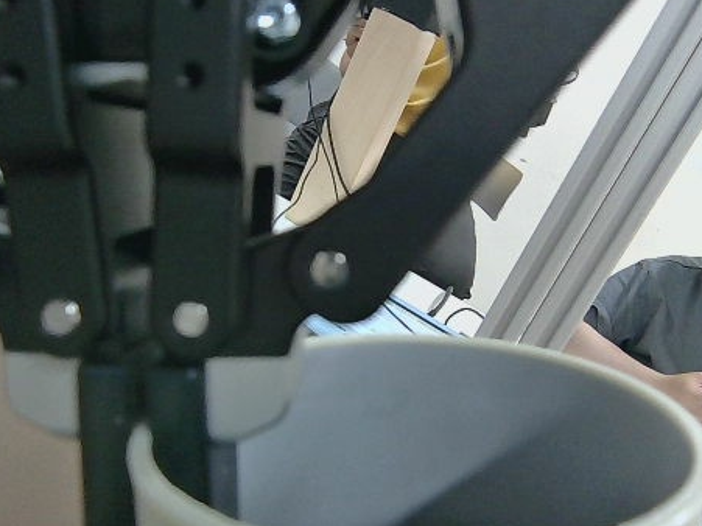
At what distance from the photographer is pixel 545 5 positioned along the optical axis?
0.284ft

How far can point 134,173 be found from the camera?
10.8cm

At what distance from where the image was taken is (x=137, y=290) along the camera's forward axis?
110 mm

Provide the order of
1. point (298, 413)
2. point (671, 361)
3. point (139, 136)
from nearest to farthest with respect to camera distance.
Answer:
point (139, 136) → point (298, 413) → point (671, 361)

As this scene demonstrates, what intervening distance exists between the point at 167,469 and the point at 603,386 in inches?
3.08

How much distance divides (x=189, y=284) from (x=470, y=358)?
6.7 centimetres

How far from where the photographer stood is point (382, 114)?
120.3 cm

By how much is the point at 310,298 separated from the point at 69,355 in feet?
0.132

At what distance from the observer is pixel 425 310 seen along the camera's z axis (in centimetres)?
115.5

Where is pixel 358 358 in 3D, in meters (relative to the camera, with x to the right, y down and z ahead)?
(0.002, 0.020, 0.149)

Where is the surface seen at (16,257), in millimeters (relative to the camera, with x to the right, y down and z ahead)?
(-49, -1, 107)

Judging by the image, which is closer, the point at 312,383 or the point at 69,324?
the point at 69,324

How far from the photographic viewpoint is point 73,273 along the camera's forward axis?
106 mm

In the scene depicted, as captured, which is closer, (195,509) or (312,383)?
(195,509)

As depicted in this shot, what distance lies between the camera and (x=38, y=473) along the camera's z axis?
437mm

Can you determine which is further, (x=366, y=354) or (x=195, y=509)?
(x=366, y=354)

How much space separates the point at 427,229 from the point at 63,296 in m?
0.055

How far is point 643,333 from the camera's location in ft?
4.181

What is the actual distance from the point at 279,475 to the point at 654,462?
68 mm

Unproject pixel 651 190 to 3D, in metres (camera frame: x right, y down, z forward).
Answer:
(0.203, -0.049, 0.483)

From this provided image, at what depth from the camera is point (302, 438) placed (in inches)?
5.64

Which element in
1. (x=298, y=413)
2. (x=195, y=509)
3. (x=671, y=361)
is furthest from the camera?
(x=671, y=361)
